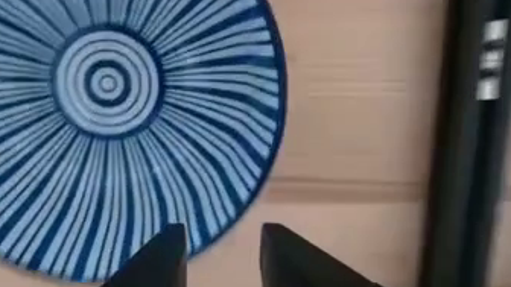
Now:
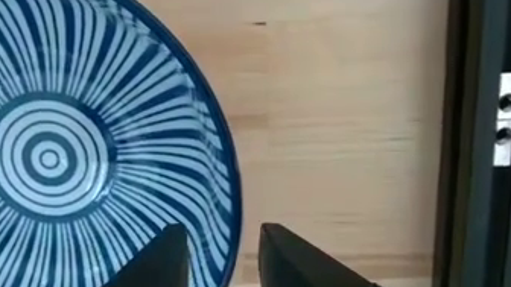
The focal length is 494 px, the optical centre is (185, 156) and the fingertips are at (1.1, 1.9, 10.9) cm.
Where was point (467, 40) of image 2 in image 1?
out of view
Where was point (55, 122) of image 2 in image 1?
[115, 50]
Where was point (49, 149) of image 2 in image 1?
[108, 74]
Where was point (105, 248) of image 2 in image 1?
[151, 163]
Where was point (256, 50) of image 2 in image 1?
out of view
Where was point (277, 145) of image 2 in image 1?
[302, 80]
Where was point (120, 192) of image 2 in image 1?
[167, 114]
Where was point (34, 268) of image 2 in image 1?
[88, 178]
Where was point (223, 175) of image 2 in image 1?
[271, 94]
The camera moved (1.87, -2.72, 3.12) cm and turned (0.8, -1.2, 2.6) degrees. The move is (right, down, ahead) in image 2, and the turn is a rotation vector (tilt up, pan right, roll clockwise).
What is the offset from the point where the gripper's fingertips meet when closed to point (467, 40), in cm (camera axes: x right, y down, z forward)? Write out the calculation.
Same point in image 1: out of view, so can't triangulate
Estimated depth ≈ 15.4 cm
Right of the camera = (x - centre x) · depth / focal length = (467 - 185) · 15.4 / 494 = 8.8 cm
Down from the camera = (y - centre y) · depth / focal length = (40 - 156) · 15.4 / 494 = -3.6 cm
From the fingertips = (right, down, depth) - fingertips = (8.8, -3.6, 15.4) - (1.1, 1.9, 10.9) = (7.7, -5.5, 4.5) cm
If I closed now, would that point be between the fingertips? no
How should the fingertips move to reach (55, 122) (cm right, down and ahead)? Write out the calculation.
Same point in image 1: (115, 50)
Lens distortion: small
Without the rotation = (115, 50) rotated by (-0.8, 1.2, -2.6) degrees = (121, 61)
Parallax in x = 121 - 55 = 66 px
Pixels from centre = 121 - 185 = -64 px
Depth = (focal length · move right - pixels from centre · move ahead) / parallax = (494 · 1.87 - (-64) · 3.12) / 66 = (923.78 - (-199.68)) / 66 = 1123.46 / 66 = 17.0 cm
Right of the camera = (x - centre x) · depth / focal length = (55 - 185) · 17.0 / 494 = -4.5 cm
Down from the camera = (y - centre y) · depth / focal length = (122 - 156) · 17.0 / 494 = -1.2 cm
From the fingertips = (right, down, depth) - fingertips = (-4.5, -1.2, 17.0) - (1.1, 1.9, 10.9) = (-5.6, -3.1, 6.1) cm
If I closed now, would that point be between the fingertips? no
